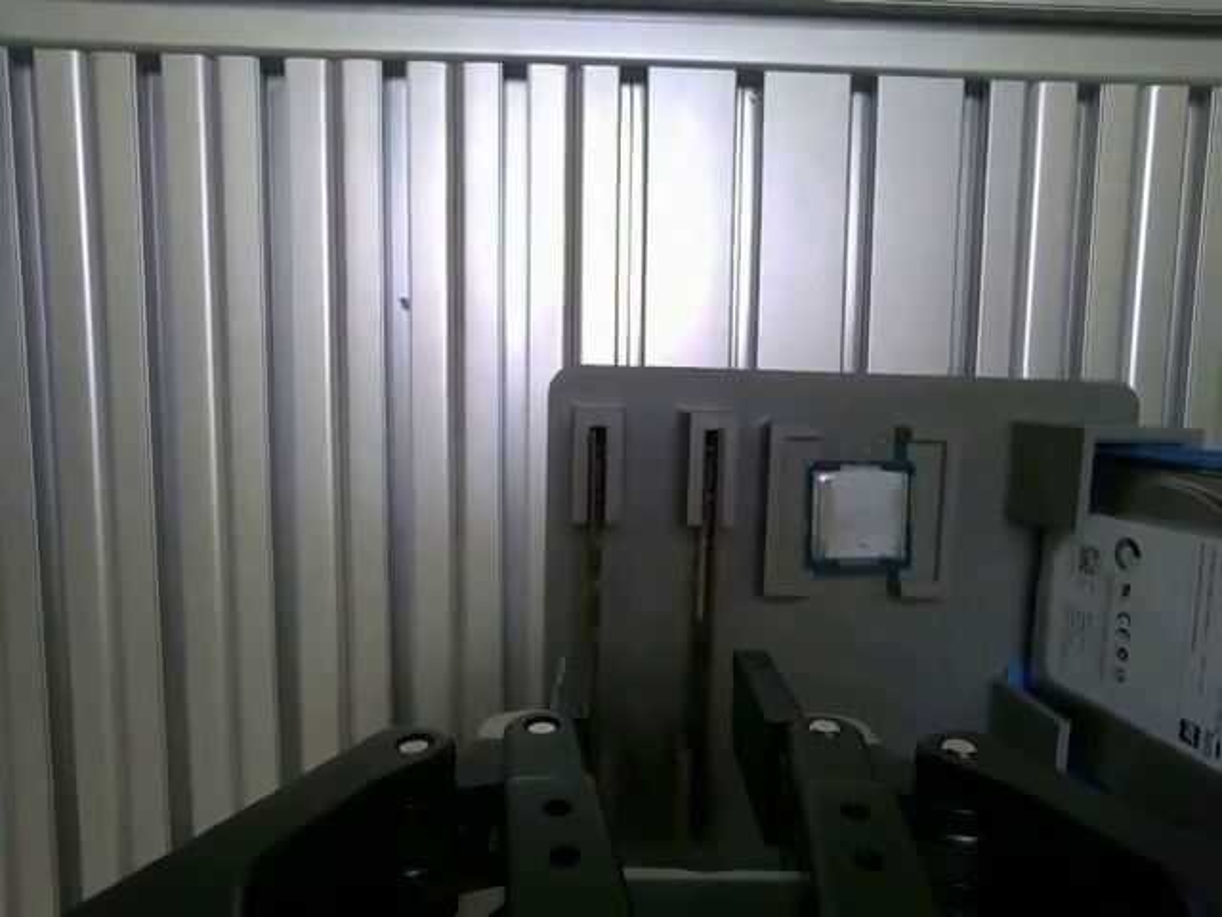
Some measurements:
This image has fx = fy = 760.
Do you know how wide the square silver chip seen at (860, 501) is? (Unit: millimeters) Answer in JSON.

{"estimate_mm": 33}

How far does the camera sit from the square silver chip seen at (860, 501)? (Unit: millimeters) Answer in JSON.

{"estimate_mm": 248}

